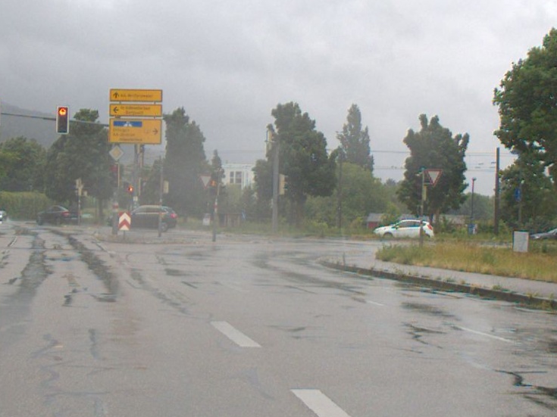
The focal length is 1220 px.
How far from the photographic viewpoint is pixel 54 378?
10691 millimetres

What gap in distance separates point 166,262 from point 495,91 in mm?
17590

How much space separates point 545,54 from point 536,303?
33.1 metres

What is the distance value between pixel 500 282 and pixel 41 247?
124 ft

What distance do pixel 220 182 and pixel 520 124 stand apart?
15000 millimetres

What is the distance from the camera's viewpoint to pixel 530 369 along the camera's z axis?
1217 centimetres

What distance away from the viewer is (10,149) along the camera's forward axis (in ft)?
193

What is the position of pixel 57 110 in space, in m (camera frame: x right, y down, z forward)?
(-10.77, -4.56, 59.13)

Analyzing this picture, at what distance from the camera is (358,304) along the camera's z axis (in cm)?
2078

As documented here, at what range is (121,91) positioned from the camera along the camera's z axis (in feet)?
196

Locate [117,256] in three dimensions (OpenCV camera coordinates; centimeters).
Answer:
(-696, 195, 5261)

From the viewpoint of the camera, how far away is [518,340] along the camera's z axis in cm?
1541

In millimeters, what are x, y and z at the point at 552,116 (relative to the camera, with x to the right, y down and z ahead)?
(12029, -3886, 54637)

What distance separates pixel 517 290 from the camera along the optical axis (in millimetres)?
24073

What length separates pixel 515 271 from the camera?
2957 cm

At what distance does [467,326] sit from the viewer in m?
17.3
